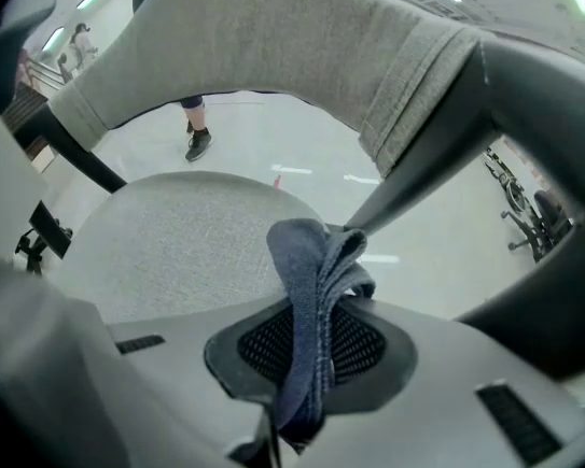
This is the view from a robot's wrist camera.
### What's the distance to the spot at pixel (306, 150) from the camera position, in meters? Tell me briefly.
The depth of the spot at pixel (306, 150) is 1.053 meters.

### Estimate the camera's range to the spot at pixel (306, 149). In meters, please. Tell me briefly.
The spot at pixel (306, 149) sits 1.057 meters from the camera.

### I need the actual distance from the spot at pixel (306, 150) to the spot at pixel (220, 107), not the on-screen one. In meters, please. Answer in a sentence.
distance from the spot at pixel (306, 150) to the spot at pixel (220, 107) is roughly 1.274 meters

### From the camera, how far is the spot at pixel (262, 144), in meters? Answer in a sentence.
Relative to the camera, the spot at pixel (262, 144) sits at a depth of 1.070 meters.

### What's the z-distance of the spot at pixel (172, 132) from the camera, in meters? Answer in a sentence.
The camera depth at the spot at pixel (172, 132) is 1.173 meters.

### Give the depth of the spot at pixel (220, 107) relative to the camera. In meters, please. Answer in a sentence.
From where the picture was taken, the spot at pixel (220, 107) is about 1.420 meters away.

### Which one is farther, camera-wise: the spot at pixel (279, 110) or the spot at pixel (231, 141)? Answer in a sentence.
Comparing how far the spot at pixel (279, 110) and the spot at pixel (231, 141) are from the camera, the farther is the spot at pixel (279, 110).

